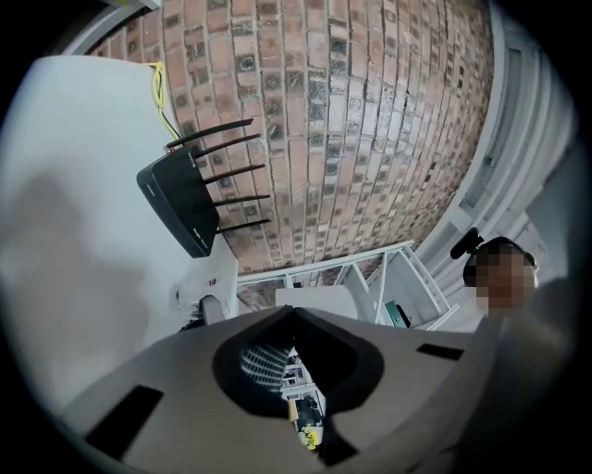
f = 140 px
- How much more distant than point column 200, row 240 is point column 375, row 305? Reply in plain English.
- 413mm behind.
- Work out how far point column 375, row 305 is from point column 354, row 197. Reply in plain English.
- Somewhere around 691mm.
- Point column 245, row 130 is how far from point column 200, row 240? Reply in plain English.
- It's about 371mm.
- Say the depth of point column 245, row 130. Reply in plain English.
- That's 378mm.
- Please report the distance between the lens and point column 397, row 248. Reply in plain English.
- Approximately 1043mm.
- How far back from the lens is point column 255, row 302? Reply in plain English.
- Estimated at 1404mm.
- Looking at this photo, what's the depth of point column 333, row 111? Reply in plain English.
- Somewhere near 380mm.
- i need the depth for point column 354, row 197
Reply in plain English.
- About 670mm.
